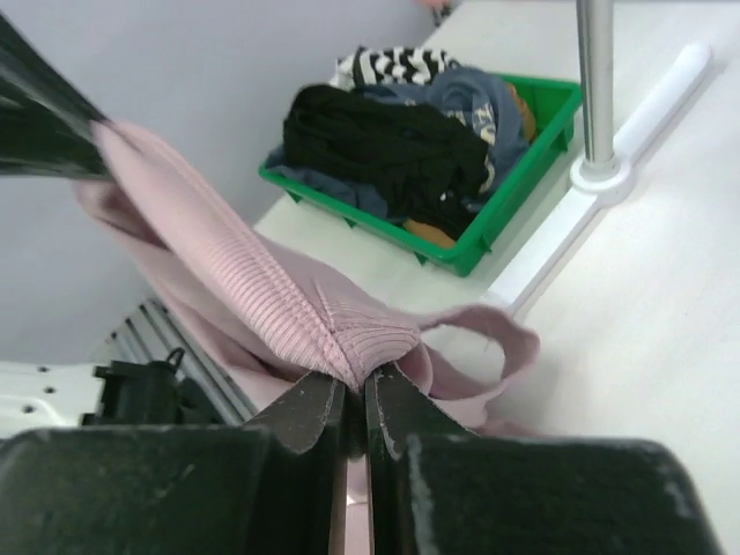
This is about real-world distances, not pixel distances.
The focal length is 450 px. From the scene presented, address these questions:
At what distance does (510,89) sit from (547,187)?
0.371 feet

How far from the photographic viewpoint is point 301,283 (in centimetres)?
12.1

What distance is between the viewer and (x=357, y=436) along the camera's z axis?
0.105m

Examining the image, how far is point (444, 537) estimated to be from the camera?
29mm

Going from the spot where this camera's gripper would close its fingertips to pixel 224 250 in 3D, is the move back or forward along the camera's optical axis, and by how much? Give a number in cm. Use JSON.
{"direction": "back", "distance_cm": 2.5}

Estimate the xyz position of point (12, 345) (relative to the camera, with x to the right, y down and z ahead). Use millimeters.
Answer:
(-496, 88, 621)

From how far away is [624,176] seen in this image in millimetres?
428

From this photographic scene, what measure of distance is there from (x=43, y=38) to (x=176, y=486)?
26.11 inches

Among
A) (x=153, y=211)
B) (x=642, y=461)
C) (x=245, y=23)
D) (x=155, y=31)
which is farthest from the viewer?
(x=245, y=23)

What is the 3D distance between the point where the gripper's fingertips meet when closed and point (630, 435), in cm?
29.2

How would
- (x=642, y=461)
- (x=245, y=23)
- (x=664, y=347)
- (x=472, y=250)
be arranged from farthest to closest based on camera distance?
(x=245, y=23), (x=472, y=250), (x=664, y=347), (x=642, y=461)

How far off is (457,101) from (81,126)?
0.418m

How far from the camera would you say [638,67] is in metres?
0.526

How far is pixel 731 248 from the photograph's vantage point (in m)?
0.378

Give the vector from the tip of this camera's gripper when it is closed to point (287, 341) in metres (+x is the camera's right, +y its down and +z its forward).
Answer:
(-0.016, -0.005, -0.038)

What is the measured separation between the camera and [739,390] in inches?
12.77

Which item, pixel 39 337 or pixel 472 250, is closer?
pixel 472 250

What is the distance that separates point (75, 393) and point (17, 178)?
33.5 centimetres

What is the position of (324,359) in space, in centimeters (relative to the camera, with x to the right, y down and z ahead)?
(-1.1, 1.8, 10.7)

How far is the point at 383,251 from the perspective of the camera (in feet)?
1.800

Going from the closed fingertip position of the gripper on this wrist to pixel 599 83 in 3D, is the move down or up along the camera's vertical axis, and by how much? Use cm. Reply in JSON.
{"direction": "up", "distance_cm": 17.8}

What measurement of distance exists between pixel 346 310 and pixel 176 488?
92 millimetres

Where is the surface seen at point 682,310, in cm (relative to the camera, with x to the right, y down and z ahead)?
(25.8, 2.4, 36.9)

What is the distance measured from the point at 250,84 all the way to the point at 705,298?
0.630 m

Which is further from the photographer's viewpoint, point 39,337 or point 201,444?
point 39,337

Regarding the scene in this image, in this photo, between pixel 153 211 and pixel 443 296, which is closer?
pixel 153 211

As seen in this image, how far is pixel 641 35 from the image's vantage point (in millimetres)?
552
